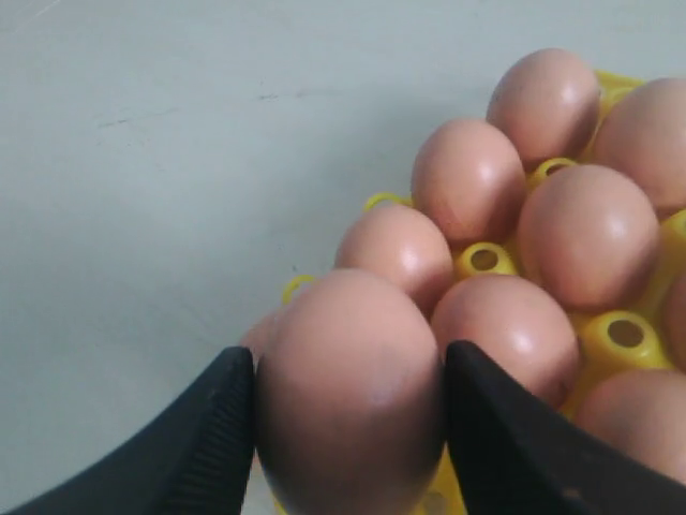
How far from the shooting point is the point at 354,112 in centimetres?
33.5

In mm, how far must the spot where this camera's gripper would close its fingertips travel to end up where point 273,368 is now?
22

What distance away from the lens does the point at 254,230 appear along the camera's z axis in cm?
29.6

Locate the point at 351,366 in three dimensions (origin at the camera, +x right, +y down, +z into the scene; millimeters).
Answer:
(2, 24, 99)

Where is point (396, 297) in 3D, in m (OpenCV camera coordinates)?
(0.012, 0.013, 0.112)

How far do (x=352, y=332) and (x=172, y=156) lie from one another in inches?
11.38

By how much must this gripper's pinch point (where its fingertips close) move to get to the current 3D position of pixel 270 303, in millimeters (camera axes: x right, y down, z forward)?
(-37, -1, 143)

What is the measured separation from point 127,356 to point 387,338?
0.21 metres

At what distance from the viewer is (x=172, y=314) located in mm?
275

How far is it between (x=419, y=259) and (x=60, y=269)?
24.0 cm

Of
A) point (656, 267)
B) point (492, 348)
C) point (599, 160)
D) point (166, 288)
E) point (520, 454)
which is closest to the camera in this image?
point (520, 454)

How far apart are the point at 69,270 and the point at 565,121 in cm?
27.8

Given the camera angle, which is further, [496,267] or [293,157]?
[293,157]

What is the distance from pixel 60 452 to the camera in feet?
0.80

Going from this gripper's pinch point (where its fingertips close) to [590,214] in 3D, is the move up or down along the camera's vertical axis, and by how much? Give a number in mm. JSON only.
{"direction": "up", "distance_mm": 41}

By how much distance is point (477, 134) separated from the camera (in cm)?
19.1

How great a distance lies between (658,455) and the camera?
0.12m

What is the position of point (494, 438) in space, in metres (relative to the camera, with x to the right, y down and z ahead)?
(0.025, 0.033, 0.087)

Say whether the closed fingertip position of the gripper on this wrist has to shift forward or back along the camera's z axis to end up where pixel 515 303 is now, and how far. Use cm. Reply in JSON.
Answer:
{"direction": "forward", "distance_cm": 2.9}

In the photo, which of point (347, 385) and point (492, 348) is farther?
point (492, 348)

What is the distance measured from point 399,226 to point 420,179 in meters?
0.03

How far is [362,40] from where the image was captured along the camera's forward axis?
0.38 m

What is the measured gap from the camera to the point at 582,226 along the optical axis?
0.16m

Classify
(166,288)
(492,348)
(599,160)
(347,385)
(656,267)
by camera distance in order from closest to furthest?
(347,385)
(492,348)
(656,267)
(599,160)
(166,288)

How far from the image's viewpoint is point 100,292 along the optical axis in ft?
0.98

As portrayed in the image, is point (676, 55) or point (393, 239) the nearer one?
point (393, 239)

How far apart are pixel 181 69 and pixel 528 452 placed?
1.353ft
